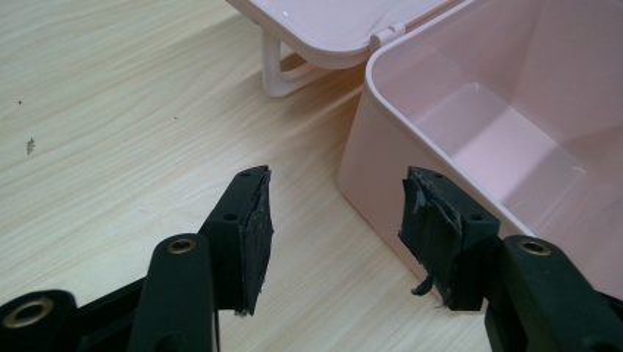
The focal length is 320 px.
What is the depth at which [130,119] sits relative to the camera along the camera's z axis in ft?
0.930

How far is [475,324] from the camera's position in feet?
0.762

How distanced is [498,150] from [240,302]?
0.301 m

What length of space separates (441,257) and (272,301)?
172 millimetres

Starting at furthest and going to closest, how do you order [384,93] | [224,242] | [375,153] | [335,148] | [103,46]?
1. [103,46]
2. [335,148]
3. [384,93]
4. [375,153]
5. [224,242]

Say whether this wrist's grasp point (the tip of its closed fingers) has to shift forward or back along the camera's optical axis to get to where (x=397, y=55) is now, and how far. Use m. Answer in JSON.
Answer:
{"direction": "forward", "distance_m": 0.068}

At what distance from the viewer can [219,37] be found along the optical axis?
1.108ft

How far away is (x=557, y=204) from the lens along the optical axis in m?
0.279

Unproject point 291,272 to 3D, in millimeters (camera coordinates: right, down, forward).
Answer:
(-15, 72, 238)

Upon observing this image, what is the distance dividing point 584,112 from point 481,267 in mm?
292

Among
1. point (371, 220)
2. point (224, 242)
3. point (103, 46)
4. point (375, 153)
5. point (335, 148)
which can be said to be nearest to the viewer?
point (224, 242)

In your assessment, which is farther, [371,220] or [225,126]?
[225,126]

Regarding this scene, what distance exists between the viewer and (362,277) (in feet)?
0.788

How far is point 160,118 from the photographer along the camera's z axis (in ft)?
0.941

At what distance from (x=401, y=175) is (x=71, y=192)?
0.821 ft

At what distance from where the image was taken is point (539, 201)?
279 millimetres

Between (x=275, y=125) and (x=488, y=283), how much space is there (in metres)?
0.242

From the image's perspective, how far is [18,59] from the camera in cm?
30.3

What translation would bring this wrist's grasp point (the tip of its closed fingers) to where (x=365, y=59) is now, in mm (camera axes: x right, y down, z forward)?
(21, -74, 68)

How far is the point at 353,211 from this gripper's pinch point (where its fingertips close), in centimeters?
15.3

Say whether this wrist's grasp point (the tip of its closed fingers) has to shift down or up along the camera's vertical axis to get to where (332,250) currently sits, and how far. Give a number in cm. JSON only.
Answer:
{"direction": "down", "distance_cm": 5.0}

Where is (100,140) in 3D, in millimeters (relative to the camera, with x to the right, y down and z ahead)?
(-181, -31, 272)

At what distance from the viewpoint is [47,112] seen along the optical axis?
27.9 centimetres

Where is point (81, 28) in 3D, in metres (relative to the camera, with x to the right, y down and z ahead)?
(-0.238, -0.153, 0.327)

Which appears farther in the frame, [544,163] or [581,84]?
[544,163]

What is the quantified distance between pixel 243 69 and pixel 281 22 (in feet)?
0.474

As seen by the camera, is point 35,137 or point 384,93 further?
point 35,137
